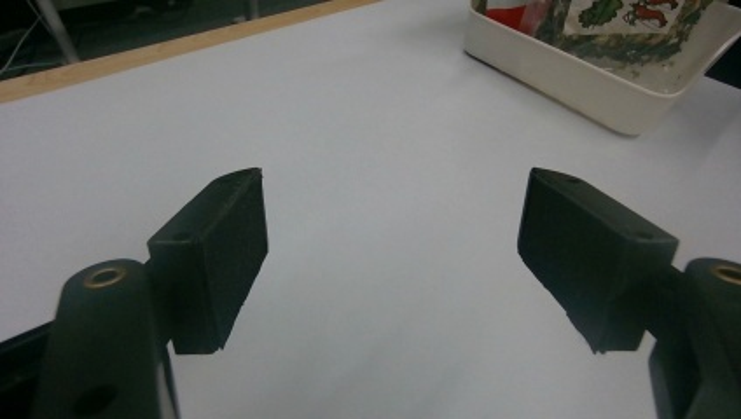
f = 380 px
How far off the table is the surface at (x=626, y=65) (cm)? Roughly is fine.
4 cm.
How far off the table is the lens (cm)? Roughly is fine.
19 cm.
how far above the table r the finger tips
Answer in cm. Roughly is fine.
12 cm.
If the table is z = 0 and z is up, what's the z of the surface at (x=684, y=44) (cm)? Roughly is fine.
6 cm.
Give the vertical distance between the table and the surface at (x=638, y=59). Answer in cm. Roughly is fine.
4 cm.
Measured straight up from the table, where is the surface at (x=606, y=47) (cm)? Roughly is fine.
5 cm.
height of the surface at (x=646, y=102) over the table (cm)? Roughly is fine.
4 cm.
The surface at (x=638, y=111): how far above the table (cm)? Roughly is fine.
3 cm.
